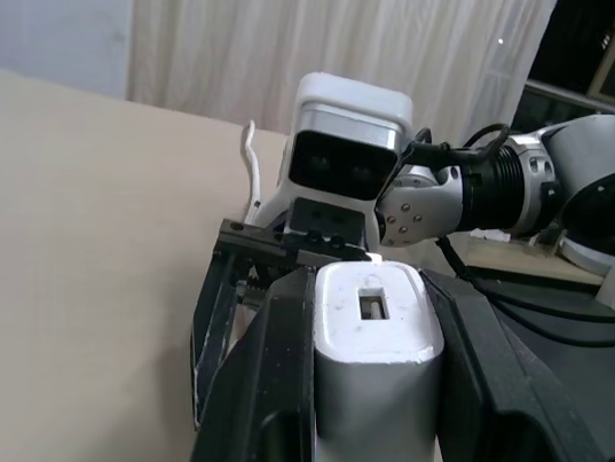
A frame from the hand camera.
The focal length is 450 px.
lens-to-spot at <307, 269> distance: 9.6 cm
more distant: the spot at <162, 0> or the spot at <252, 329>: The spot at <162, 0>
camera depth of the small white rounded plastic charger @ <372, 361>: 7.0 cm
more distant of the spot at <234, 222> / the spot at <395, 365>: The spot at <234, 222>
